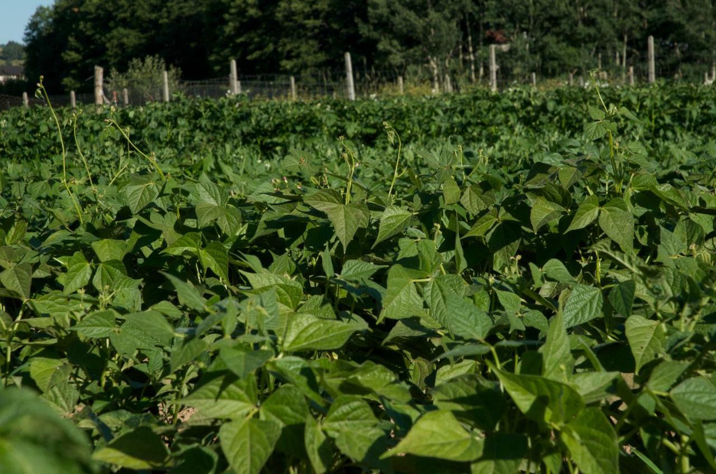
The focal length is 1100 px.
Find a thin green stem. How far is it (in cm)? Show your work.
Pixel: (64, 150)
Edge pixels: (41, 76), (80, 223)
Size in pixels = sqrt((80 - 41)^2 + (223 - 76)^2) = 152 px
Actual size ≈ 32.0 cm
Depth = focal length * actual size / size in pixels = 1100 * 32.0 / 152 = 231.6 cm
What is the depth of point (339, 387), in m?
1.91
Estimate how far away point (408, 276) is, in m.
1.99
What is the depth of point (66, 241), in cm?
211.9
